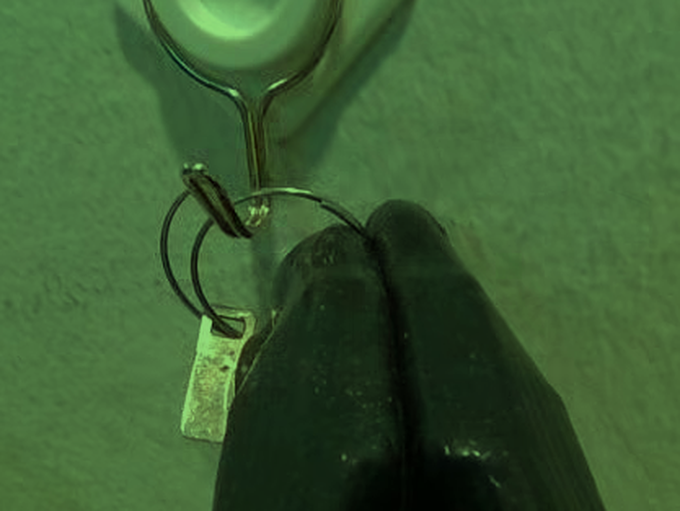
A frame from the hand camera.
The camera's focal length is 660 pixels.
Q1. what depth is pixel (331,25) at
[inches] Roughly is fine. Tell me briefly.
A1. Approximately 4 inches.

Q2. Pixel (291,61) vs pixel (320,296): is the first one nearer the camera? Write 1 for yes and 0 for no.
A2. 0

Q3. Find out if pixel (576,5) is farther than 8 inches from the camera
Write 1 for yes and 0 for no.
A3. 0

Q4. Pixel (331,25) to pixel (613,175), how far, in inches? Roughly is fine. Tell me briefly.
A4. Roughly 2 inches in a straight line.

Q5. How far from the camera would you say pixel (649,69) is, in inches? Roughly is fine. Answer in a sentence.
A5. I'd estimate 4 inches.

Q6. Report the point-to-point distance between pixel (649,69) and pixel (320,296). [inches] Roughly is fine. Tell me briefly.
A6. Roughly 2 inches in a straight line.

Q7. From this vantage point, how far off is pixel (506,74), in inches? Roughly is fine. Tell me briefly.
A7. Roughly 4 inches from the viewpoint.

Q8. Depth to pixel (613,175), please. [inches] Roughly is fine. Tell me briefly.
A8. Roughly 4 inches.

